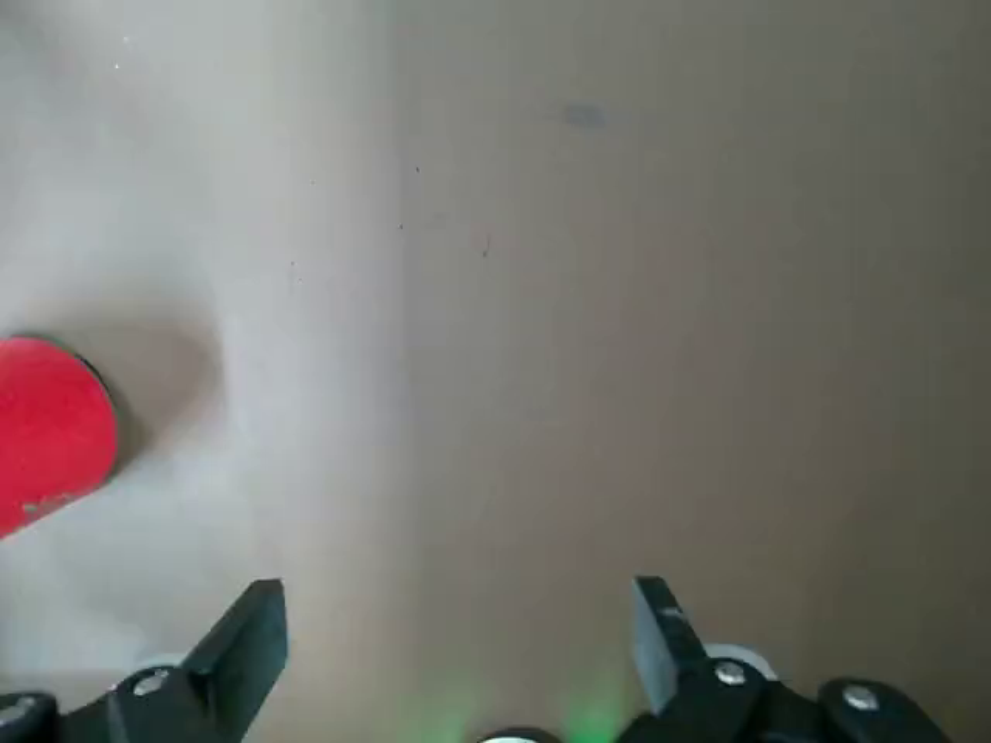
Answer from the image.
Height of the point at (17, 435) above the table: 127 millimeters
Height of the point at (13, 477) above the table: 142 millimeters
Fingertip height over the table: 458 millimeters
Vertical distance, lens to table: 598 millimeters
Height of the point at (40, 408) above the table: 93 millimeters
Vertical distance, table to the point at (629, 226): 0 millimeters
